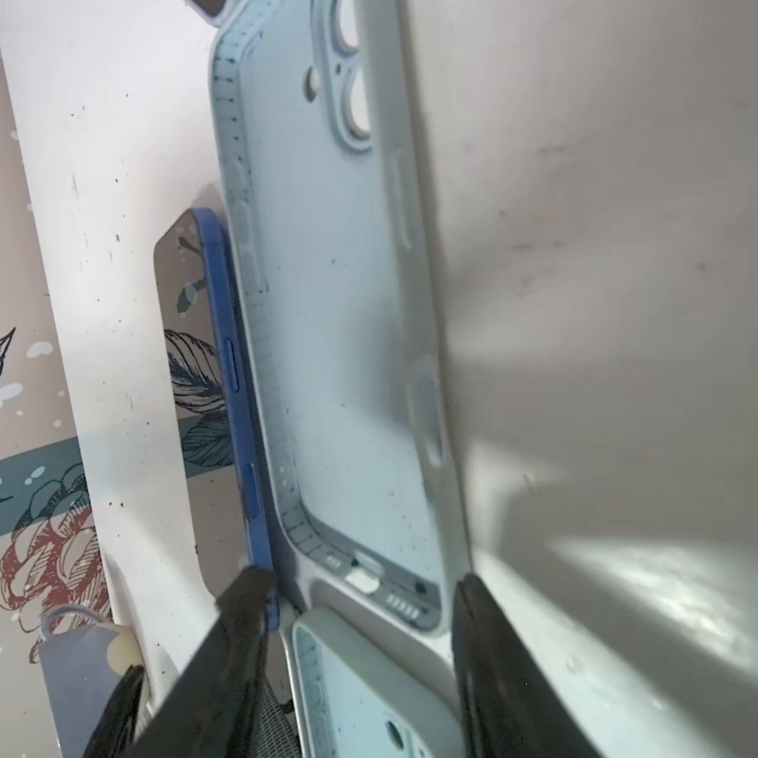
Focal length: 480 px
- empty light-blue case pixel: 338,349
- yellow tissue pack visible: N
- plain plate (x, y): no plain plate in this image
